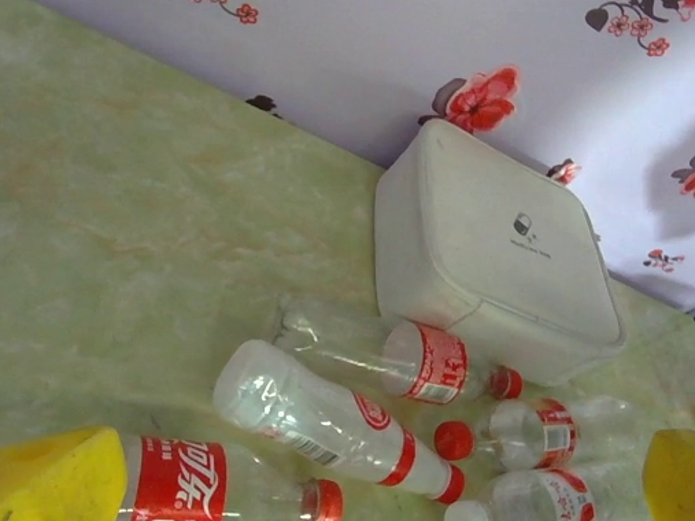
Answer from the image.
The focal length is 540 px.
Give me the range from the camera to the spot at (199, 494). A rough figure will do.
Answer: 29 cm.
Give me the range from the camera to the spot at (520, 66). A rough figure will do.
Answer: 55 cm.
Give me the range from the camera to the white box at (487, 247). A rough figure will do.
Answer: 49 cm.
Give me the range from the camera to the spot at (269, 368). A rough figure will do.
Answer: 35 cm.
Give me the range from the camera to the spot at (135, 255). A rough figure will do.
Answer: 41 cm.
